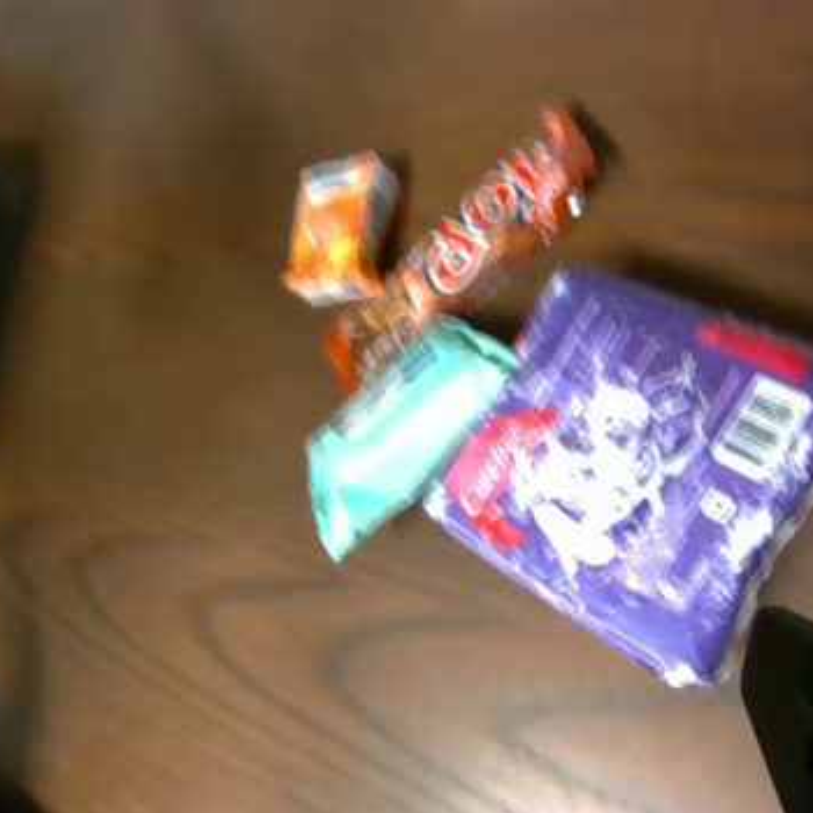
Prompt: If the green packet at (382, 449) and the barcode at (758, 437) were packed into a tray keeping their left-to-right order from the photo, which end would the green packet at (382, 449) go in, left or right?
Response: left

Prompt: Splitting the picture with one vertical line so the purple packet at (630, 488) and the barcode land on different sides, which side gets the purple packet at (630, 488): right or left?
Response: left

Prompt: Would a sideways shift to the camera's left take the gripper toward or away from the purple packet at (630, 488)?
Response: away from

